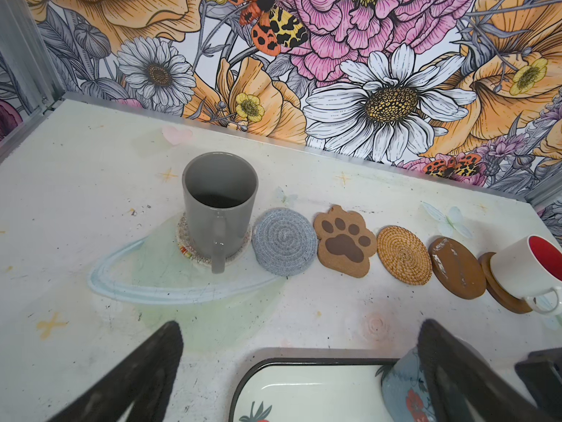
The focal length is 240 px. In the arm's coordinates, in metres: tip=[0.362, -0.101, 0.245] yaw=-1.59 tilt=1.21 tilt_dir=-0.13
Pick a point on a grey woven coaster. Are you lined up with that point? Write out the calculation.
Grey woven coaster: at (284, 241)
Spot straight below the gripper: (239, 396)
Offset right in the image: about 0.041 m
Offset up in the image: about 0.180 m
Image right, in the arm's axes = (cos(yaw), sin(yaw)) = (cos(-1.59), sin(-1.59)) = (-0.019, -1.000)
Image up, in the arm's axes = (-sin(yaw), cos(yaw)) = (1.000, -0.019)
Move = offset right * image right + offset up * image up = 0.041 * (-0.019, -1.000) + 0.180 * (1.000, -0.019) = (0.179, -0.044) m
Target = tip + move = (0.362, -0.101) + (0.179, -0.044) = (0.541, -0.145) m
Distance to move = sqrt(0.179^2 + (-0.044)^2) = 0.184 m
Lined up (within 0.02 m)? 0.184 >= 0.02, so no
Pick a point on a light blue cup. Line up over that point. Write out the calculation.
Light blue cup: at (403, 386)
Spot straight below the gripper: (239, 396)
Offset right in the image: about 0.160 m
Offset up in the image: about 0.005 m
Image right, in the arm's axes = (cos(yaw), sin(yaw)) = (cos(-1.59), sin(-1.59)) = (-0.019, -1.000)
Image up, in the arm's axes = (-sin(yaw), cos(yaw)) = (1.000, -0.019)
Move = offset right * image right + offset up * image up = 0.160 * (-0.019, -1.000) + 0.005 * (1.000, -0.019) = (0.002, -0.160) m
Target = tip + move = (0.362, -0.101) + (0.002, -0.160) = (0.364, -0.261) m
Distance to move = sqrt(0.002^2 + (-0.160)^2) = 0.160 m
Lined up to begin with (within 0.02 m)? 0.160 >= 0.02, so no
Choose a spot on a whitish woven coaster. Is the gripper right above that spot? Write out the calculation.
Whitish woven coaster: at (184, 243)
Spot straight below the gripper: (239, 396)
Offset right in the image: about -0.098 m
Offset up in the image: about 0.155 m
Image right, in the arm's axes = (cos(yaw), sin(yaw)) = (cos(-1.59), sin(-1.59)) = (-0.019, -1.000)
Image up, in the arm's axes = (-sin(yaw), cos(yaw)) = (1.000, -0.019)
Move = offset right * image right + offset up * image up = -0.098 * (-0.019, -1.000) + 0.155 * (1.000, -0.019) = (0.157, 0.095) m
Target = tip + move = (0.362, -0.101) + (0.157, 0.095) = (0.519, -0.006) m
Distance to move = sqrt(0.157^2 + 0.095^2) = 0.184 m
Lined up (within 0.02 m)? 0.184 >= 0.02, so no
